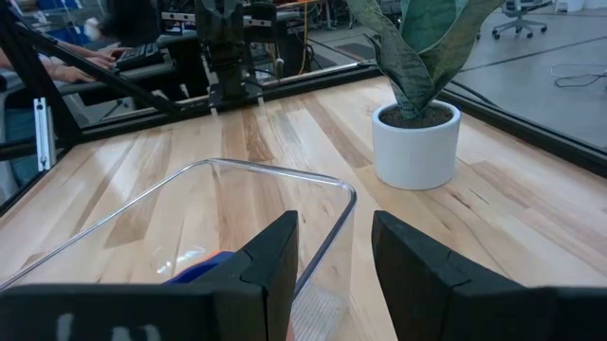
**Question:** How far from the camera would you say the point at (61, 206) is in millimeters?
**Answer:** ~409 mm

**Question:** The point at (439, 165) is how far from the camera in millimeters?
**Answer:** ~342 mm

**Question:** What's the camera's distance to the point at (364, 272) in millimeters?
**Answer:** ~250 mm

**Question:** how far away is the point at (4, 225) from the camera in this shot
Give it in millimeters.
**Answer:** ~390 mm

